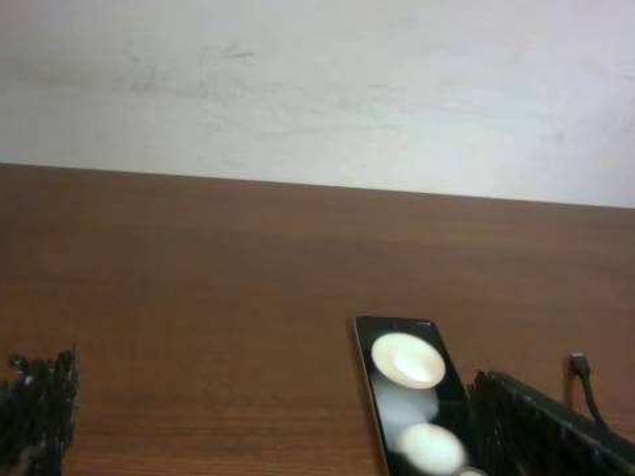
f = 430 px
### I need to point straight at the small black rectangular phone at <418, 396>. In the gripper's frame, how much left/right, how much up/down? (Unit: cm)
Right 9.9 cm, down 16.7 cm

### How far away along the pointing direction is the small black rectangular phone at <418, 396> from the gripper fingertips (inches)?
6.2 in

